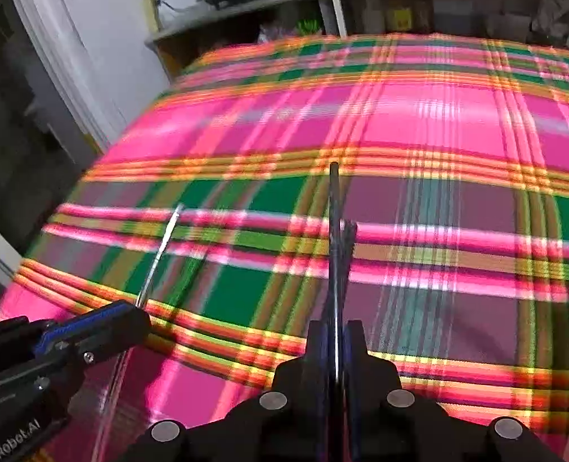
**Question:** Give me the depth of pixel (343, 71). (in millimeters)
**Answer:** approx. 349 millimetres

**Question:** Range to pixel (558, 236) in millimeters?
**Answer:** approx. 151 millimetres

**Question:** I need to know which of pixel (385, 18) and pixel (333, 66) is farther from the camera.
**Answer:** pixel (385, 18)

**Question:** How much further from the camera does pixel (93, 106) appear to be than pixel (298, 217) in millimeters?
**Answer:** approx. 847 millimetres

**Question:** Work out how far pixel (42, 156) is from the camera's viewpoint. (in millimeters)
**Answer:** approx. 2495 millimetres

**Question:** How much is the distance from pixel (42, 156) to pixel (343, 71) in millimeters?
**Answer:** approx. 3146 millimetres

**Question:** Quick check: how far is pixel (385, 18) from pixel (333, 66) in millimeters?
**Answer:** approx. 1069 millimetres

